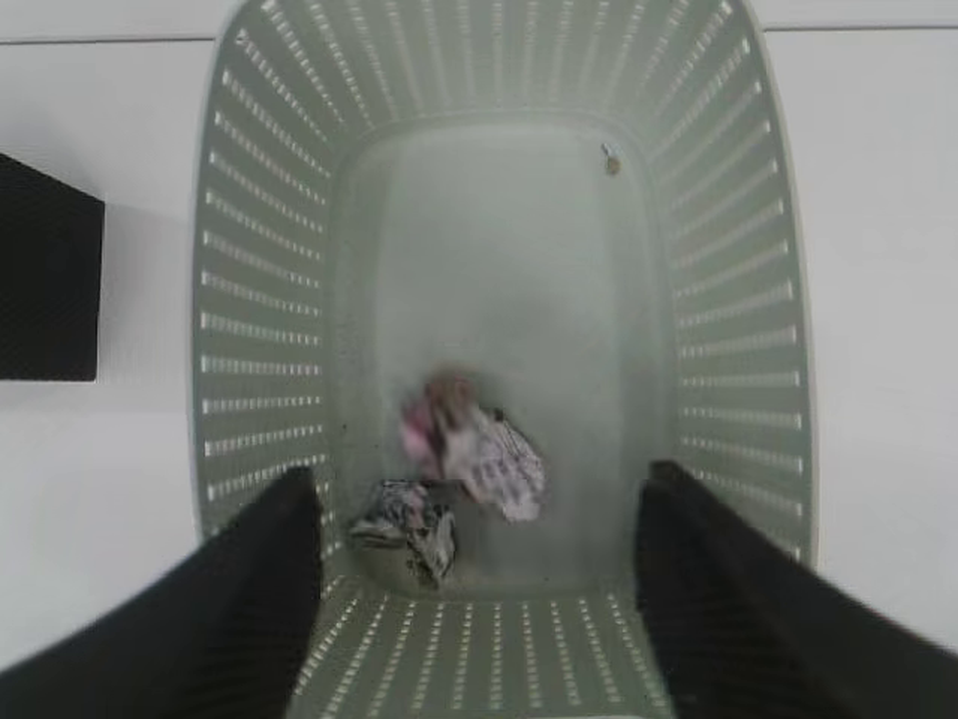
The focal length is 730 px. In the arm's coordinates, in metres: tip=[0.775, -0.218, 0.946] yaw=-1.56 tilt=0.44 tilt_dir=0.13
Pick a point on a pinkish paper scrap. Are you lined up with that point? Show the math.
Pinkish paper scrap: at (472, 450)
Going straight down, the gripper lands at: (488, 402)
Gap right in the picture ≈ -0.006 m
Gap up in the picture ≈ -0.016 m
Picture right, in the arm's axes = (cos(yaw), sin(yaw)) = (cos(-1.56), sin(-1.56)) = (0.011, -1.000)
Picture up, in the arm's axes = (-sin(yaw), cos(yaw)) = (1.000, 0.011)
Move = gap right × picture right + gap up × picture up = -0.006 × (0.011, -1.000) + (-0.016) × (1.000, 0.011) = (-0.016, 0.006) m
New position = tip + move = (0.775, -0.218) + (-0.016, 0.006) = (0.759, -0.212) m
Length of the move = √((-0.016)² + 0.006²) = 0.017 m
Lined up (within 0.02 m)? 0.017 < 0.02, so yes
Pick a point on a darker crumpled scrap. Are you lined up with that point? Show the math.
Darker crumpled scrap: at (406, 525)
Going straight down, the gripper lands at: (488, 402)
Gap right in the picture ≈ -0.028 m
Gap up in the picture ≈ -0.041 m
Picture right, in the arm's axes = (cos(yaw), sin(yaw)) = (cos(-1.56), sin(-1.56)) = (0.011, -1.000)
Picture up, in the arm's axes = (-sin(yaw), cos(yaw)) = (1.000, 0.011)
Move = gap right × picture right + gap up × picture up = -0.028 × (0.011, -1.000) + (-0.041) × (1.000, 0.011) = (-0.041, 0.028) m
New position = tip + move = (0.775, -0.218) + (-0.041, 0.028) = (0.734, -0.190) m
Length of the move = √((-0.041)² + 0.028²) = 0.050 m
Lined up (within 0.02 m)? 0.050 ≥ 0.02, so no
